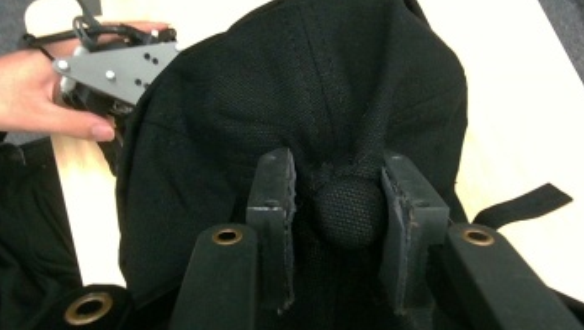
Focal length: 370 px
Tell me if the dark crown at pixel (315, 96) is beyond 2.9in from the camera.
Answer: yes
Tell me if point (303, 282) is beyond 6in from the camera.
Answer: no
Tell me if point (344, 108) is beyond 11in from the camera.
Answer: no
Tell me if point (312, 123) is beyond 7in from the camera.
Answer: no
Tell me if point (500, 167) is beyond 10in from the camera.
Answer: yes
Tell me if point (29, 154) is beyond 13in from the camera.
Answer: yes
